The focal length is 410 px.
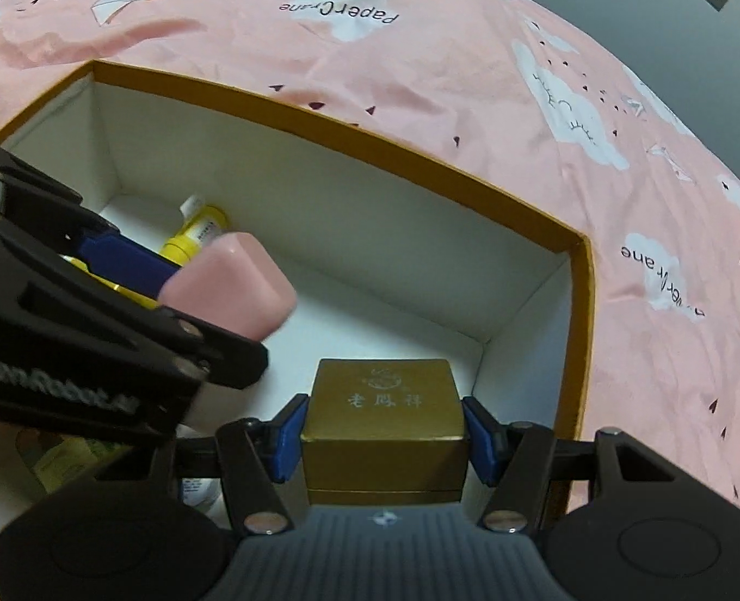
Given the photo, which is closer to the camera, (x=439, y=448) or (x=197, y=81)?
(x=439, y=448)

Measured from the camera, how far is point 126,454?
0.074 m

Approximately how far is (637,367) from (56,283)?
0.966 ft

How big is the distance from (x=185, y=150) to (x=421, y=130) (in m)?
0.221

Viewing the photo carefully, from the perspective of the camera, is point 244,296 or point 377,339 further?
point 377,339

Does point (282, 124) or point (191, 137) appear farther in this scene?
point (191, 137)

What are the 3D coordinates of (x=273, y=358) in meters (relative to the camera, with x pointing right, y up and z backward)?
(-0.054, -0.032, -0.221)

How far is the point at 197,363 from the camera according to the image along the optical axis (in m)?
0.091

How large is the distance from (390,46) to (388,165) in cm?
31.4

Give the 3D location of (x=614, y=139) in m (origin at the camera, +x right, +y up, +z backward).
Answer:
(0.374, 0.253, -0.514)

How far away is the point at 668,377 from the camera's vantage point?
28.6 centimetres

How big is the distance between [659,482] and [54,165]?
307mm

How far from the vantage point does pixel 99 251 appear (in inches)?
5.13

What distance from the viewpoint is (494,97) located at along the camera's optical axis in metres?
0.406

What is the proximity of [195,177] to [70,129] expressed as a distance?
0.094 meters

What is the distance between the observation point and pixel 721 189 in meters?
0.614

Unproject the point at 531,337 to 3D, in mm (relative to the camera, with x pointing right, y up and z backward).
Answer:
(79, -18, -188)

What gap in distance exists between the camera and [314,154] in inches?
7.23

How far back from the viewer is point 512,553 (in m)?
0.046

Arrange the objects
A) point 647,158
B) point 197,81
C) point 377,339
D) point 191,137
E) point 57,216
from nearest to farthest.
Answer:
1. point 57,216
2. point 197,81
3. point 191,137
4. point 377,339
5. point 647,158

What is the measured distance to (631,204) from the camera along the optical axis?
0.445 meters

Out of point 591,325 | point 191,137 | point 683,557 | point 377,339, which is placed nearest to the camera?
point 683,557

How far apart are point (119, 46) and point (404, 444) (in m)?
0.447
